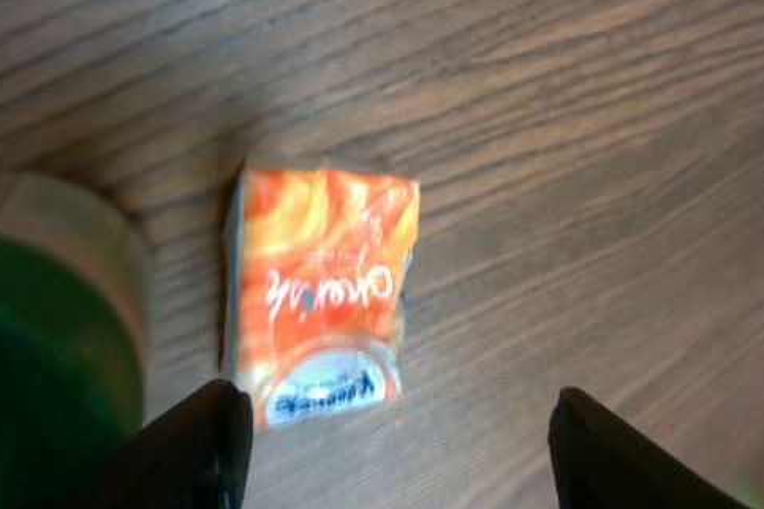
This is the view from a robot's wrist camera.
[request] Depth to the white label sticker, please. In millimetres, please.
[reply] 146
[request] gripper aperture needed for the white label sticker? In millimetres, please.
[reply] 18
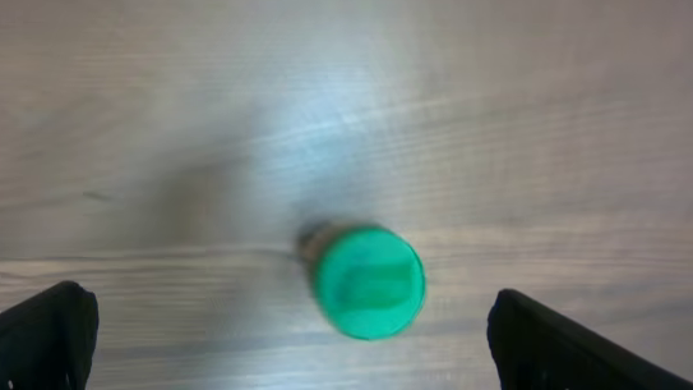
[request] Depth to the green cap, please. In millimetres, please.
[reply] 245
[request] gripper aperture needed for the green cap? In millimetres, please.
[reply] 67
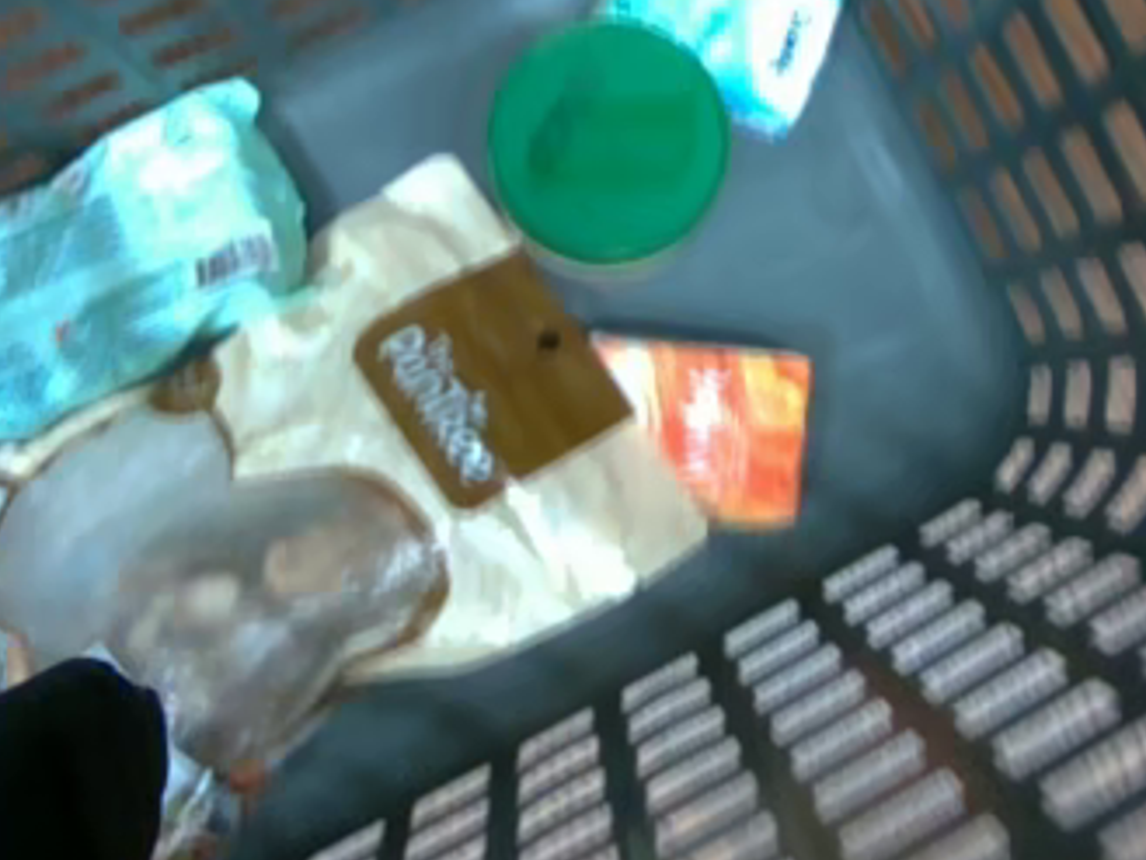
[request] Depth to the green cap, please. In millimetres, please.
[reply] 305
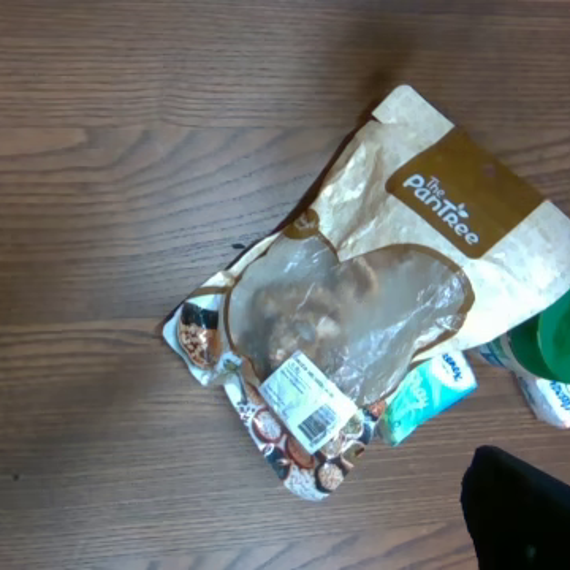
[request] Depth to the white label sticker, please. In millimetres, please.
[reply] 292
